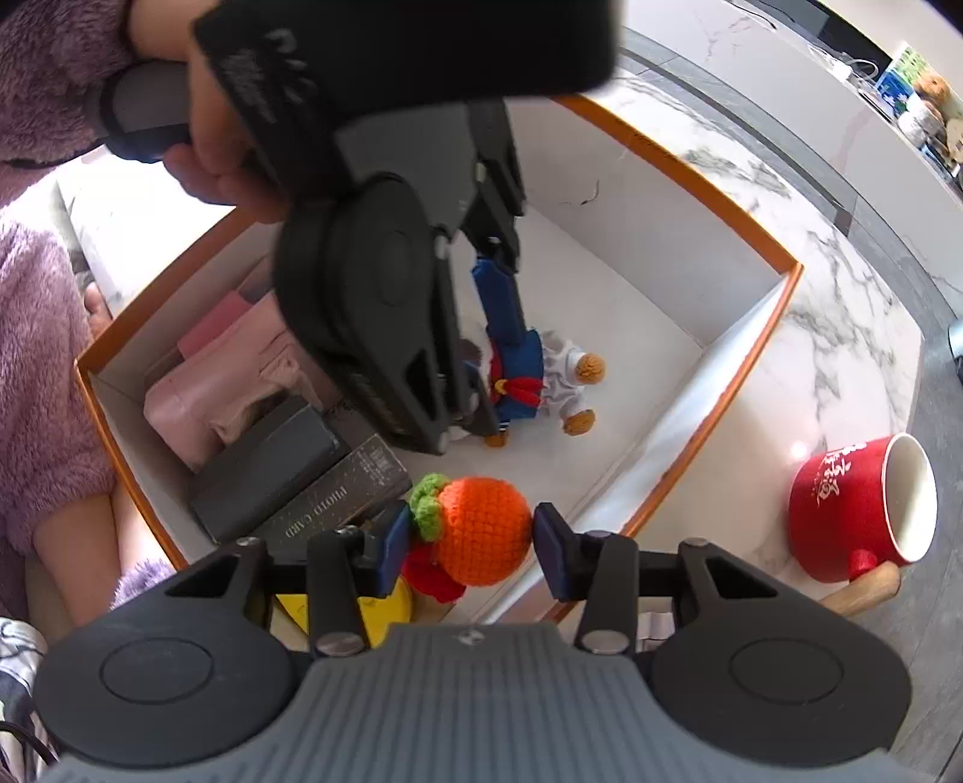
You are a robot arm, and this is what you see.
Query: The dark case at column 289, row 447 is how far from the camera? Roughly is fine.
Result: 20cm
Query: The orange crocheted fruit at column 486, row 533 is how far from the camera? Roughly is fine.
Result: 12cm
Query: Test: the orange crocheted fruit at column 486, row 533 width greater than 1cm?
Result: yes
